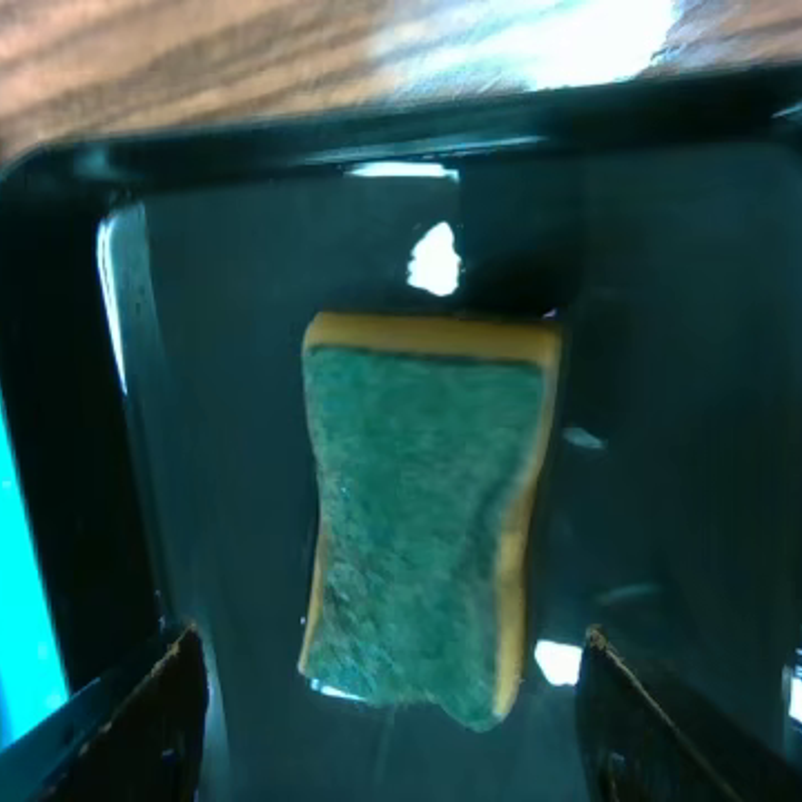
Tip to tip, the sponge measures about 9.0cm.
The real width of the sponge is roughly 4.6cm.
